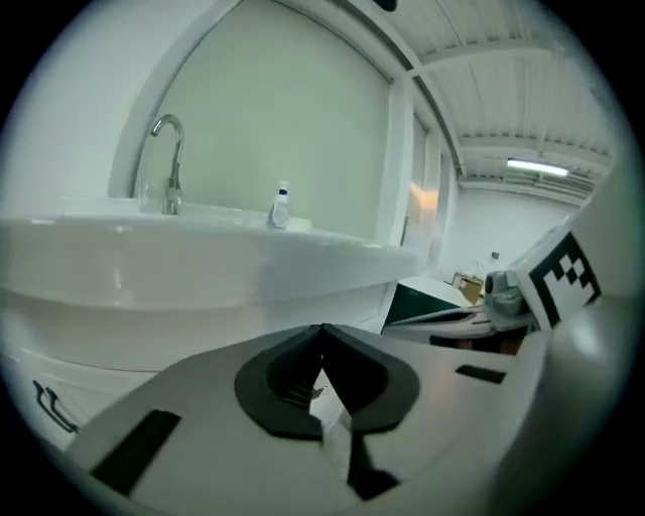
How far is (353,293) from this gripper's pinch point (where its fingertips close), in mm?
108

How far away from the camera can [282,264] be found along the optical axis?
93 millimetres

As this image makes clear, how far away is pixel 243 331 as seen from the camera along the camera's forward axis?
12.7cm

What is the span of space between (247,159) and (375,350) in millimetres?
763

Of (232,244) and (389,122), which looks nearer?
(232,244)

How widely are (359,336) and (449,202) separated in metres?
3.03

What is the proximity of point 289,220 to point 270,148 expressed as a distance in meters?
0.37

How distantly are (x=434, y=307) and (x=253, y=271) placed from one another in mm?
461

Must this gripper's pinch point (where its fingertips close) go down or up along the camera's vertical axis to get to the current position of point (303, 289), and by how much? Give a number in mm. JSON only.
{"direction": "up", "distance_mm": 29}

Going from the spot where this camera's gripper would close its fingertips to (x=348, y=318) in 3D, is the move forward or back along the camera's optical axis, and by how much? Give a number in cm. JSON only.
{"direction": "forward", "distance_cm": 11.1}

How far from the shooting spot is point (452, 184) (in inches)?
79.17

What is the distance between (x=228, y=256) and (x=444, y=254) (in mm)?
3332

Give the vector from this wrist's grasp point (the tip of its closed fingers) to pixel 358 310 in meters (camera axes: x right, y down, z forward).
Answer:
(0.053, 0.035, 0.122)

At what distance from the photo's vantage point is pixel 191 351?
3.84 inches

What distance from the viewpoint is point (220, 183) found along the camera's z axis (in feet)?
1.73

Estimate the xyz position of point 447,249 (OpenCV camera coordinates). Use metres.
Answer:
(2.529, -0.129, 2.499)

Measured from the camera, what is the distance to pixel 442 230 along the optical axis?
6.649ft

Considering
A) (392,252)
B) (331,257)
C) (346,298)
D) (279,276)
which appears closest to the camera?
(279,276)

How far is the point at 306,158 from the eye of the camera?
719mm

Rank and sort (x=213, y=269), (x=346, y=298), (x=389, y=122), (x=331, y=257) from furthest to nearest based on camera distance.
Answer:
(x=389, y=122) > (x=346, y=298) > (x=331, y=257) > (x=213, y=269)

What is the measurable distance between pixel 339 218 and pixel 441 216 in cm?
216.0

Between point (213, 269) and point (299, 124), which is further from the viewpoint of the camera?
point (299, 124)

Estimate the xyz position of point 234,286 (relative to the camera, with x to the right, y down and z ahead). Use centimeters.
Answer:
(-4.9, 1.8, 7.9)

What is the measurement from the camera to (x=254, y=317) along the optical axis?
0.424 ft

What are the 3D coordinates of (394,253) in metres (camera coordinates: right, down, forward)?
(0.091, -0.003, 0.176)

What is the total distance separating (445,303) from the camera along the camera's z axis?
334mm

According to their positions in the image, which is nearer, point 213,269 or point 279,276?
point 213,269
